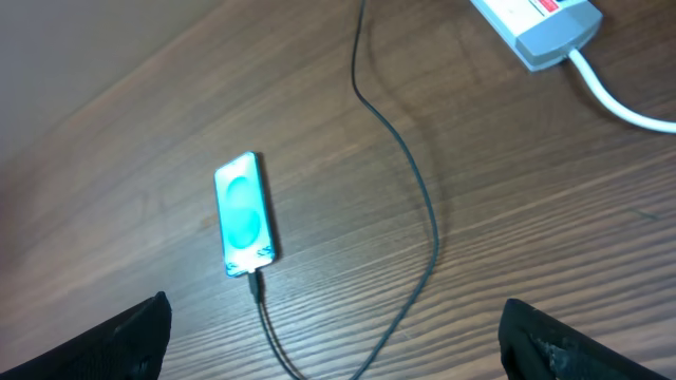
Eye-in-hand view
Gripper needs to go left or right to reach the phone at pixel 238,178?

Left

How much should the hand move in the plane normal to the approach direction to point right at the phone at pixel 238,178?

Left: 123 millimeters / down: 95 millimeters

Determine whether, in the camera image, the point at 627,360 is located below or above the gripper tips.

Below

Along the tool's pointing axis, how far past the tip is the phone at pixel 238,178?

Approximately 323 millimeters

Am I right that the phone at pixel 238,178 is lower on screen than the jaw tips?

No

